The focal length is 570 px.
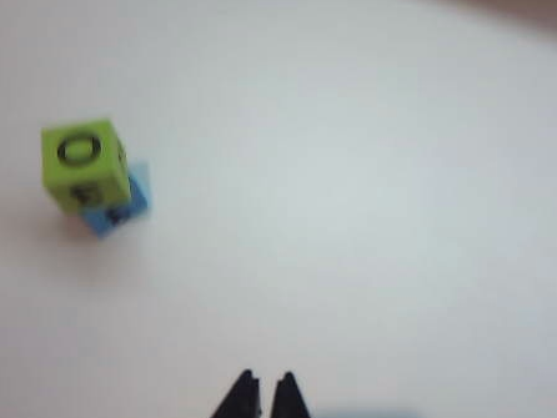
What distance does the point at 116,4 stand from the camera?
62.2cm

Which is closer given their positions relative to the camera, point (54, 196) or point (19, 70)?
point (54, 196)

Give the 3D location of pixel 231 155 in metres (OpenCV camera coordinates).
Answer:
(-0.044, -0.051, 0.539)

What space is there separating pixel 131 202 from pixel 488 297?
310mm

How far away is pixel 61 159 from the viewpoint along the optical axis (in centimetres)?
42.4

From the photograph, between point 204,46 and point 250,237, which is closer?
point 250,237

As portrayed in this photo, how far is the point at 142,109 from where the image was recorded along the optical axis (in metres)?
0.564

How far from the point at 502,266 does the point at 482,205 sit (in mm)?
59

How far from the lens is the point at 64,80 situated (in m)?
0.582

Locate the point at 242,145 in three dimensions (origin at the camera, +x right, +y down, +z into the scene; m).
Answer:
(-0.034, -0.061, 0.543)

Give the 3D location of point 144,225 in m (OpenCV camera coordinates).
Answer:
(-0.117, 0.014, 0.512)

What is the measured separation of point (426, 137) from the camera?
0.539 m

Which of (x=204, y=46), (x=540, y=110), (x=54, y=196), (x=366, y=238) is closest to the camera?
(x=54, y=196)

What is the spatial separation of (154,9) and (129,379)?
383 mm

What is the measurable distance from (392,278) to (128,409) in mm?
230

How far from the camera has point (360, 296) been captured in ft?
1.563

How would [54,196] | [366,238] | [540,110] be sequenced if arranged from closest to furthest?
1. [54,196]
2. [366,238]
3. [540,110]

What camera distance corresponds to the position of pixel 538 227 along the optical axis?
1.624 feet

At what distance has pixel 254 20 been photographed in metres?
0.608

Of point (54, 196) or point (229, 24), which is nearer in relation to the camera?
point (54, 196)

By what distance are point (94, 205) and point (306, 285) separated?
0.181m

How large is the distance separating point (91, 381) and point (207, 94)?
27.9 cm

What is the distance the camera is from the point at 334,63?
58.0 centimetres
